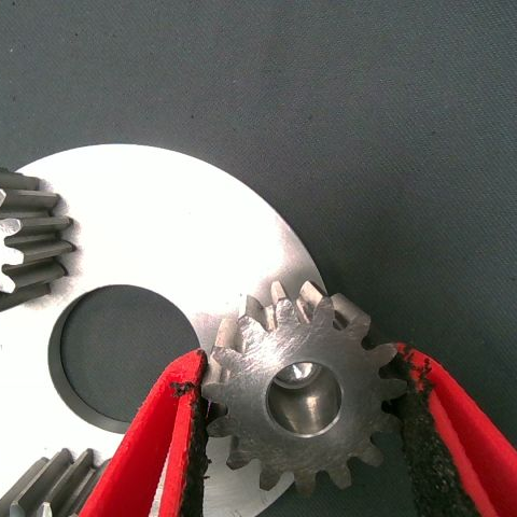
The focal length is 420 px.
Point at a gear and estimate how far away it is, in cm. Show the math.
Position in the image: (298, 388)
Endpoints: (272, 487), (336, 295)
Size in pixels = sqrt((336 - 272)**2 + (487 - 295)**2) = 202 px
Real size ~ 4.2 cm
Distance = focal length * real size / size in pixels = 420 * 4.2 / 202 = 8.7 cm
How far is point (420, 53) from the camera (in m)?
0.131
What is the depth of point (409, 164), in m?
0.135
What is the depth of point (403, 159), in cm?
13.5
